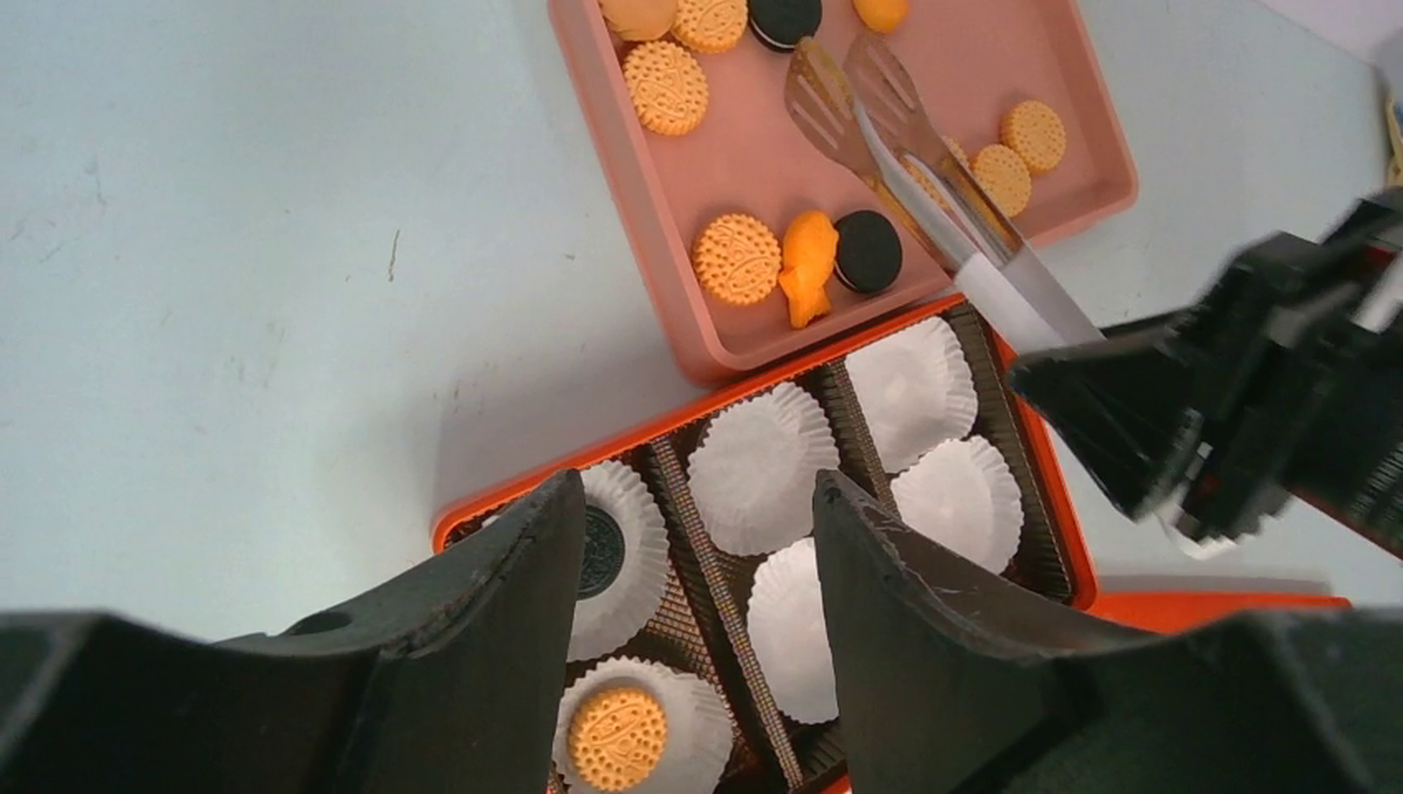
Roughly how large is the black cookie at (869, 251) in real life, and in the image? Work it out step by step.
Actual size ≈ 4.7 cm
Opposite edges: (868, 210), (871, 291)
Apparent size = sqrt((871 - 868)^2 + (291 - 210)^2) = 81 px
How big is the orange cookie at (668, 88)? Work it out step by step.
Actual size ≈ 4.8 cm
Opposite edges: (652, 43), (684, 133)
Apparent size = sqrt((684 - 652)^2 + (133 - 43)^2) = 96 px
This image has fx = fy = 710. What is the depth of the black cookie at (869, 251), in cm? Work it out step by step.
Distance from the camera = focal length * actual size / apparent size = 710 * 4.7 / 81 = 41.2 cm
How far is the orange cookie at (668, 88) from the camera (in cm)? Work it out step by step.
Distance from the camera = focal length * actual size / apparent size = 710 * 4.8 / 96 = 35.5 cm
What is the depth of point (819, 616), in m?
0.399
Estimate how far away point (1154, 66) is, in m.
0.548
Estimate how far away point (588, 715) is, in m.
0.336
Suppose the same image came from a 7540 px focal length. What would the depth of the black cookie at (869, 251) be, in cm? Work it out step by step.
Distance from the camera = focal length * actual size / apparent size = 7540 * 4.7 / 81 = 437.5 cm
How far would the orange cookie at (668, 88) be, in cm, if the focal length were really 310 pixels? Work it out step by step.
Distance from the camera = focal length * actual size / apparent size = 310 * 4.8 / 96 = 15.5 cm
